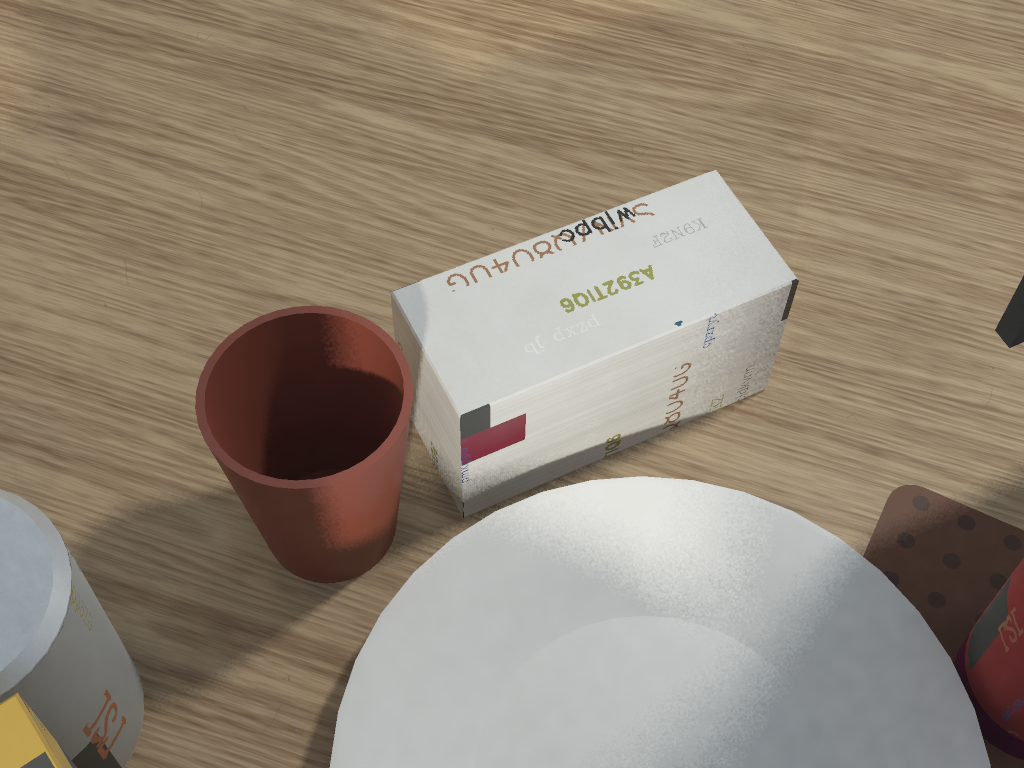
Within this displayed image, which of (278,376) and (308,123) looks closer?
(278,376)

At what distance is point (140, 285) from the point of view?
23.37 inches

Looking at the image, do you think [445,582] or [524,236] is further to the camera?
[524,236]

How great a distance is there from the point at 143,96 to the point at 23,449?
19.2cm

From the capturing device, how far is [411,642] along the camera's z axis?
48.7 cm

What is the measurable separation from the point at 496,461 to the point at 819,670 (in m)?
0.137

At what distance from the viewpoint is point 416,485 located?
543mm

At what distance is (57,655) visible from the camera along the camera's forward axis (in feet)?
1.310

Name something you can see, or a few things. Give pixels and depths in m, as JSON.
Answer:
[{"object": "cup", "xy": [308, 427], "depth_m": 0.520}]

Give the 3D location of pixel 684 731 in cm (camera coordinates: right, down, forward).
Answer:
(6.0, 12.1, 48.7)

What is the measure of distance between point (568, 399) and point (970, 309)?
20.2 centimetres

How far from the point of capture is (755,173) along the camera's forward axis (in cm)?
63.2

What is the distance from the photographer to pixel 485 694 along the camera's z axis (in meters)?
0.491

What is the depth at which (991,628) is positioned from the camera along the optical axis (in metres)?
0.464

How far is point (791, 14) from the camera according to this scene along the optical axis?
0.689m

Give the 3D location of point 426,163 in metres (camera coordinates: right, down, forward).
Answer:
(-0.039, -0.100, 0.633)

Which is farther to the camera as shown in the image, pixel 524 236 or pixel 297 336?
pixel 524 236

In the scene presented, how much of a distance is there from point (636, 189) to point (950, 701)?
0.867 ft
